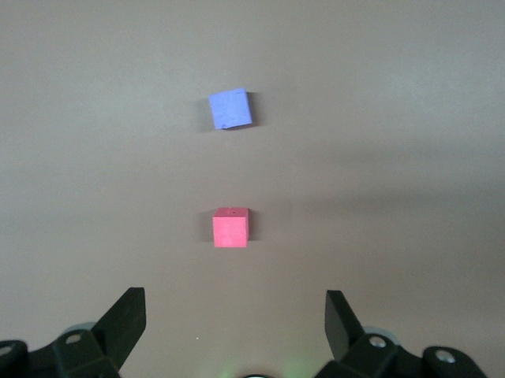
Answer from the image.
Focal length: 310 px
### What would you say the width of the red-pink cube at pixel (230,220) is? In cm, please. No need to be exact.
6 centimeters

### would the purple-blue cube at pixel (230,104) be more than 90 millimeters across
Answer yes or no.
No

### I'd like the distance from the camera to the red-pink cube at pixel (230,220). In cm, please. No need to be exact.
56 centimeters

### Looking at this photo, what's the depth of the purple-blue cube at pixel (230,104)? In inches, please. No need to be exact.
20 inches

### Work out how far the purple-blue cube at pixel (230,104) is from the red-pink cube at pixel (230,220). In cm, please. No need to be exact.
20 centimeters

